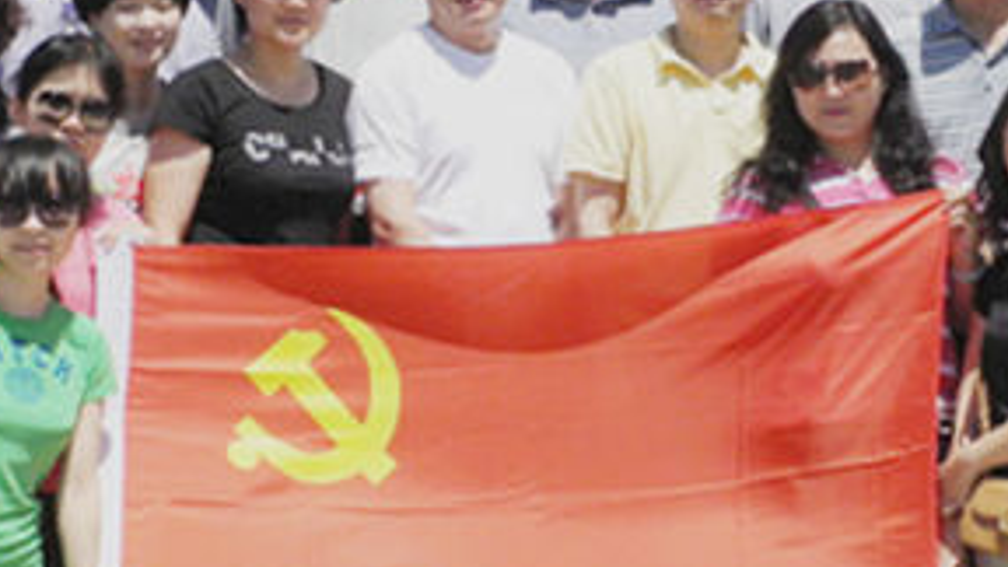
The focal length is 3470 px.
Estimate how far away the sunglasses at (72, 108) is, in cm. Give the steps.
Edges: (34, 101), (120, 118)
Actual size ≈ 15.1 cm
Size in pixels = √((120 - 34)² + (118 - 101)²) = 88 px
Distance from the camera = focal length · actual size / size in pixels = 3470 · 15.1 / 88 = 595.4 cm
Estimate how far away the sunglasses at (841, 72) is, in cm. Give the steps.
Edges: (790, 76), (880, 72)
Actual size ≈ 15.6 cm
Size in pixels = √((880 - 790)² + (76 - 72)²) = 90 px
Distance from the camera = focal length · actual size / size in pixels = 3470 · 15.6 / 90 = 601.5 cm
